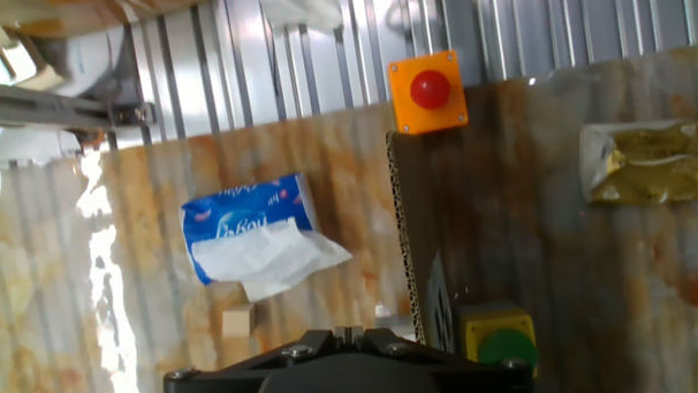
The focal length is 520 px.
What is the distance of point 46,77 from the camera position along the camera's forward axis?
1.880ft

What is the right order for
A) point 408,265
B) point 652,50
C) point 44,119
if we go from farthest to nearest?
point 652,50
point 44,119
point 408,265

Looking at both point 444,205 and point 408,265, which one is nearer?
point 408,265

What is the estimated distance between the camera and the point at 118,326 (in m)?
0.63

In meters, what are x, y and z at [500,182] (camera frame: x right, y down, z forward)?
(0.177, -0.016, 0.604)

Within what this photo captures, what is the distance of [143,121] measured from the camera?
23.71 inches

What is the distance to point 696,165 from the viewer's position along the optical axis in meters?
0.57

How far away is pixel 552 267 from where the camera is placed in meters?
0.61

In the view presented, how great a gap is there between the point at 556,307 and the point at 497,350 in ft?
0.42

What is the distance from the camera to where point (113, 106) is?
578mm

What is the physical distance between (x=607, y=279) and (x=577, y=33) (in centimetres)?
28.7

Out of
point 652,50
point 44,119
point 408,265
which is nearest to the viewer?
point 408,265

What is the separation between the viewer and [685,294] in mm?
610

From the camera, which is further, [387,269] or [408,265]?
[387,269]

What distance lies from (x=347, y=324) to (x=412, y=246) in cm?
29.7

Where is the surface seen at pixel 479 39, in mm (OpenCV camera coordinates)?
(150, -180, 596)

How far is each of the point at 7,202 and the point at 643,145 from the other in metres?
0.73

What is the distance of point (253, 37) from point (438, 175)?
0.27 metres

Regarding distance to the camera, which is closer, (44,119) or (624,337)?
(44,119)

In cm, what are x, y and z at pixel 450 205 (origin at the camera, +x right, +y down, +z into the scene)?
(12.0, 1.1, 60.8)

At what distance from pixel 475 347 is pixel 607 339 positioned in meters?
0.18

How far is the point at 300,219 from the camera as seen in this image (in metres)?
0.57

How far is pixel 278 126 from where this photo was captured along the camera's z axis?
60.7 centimetres
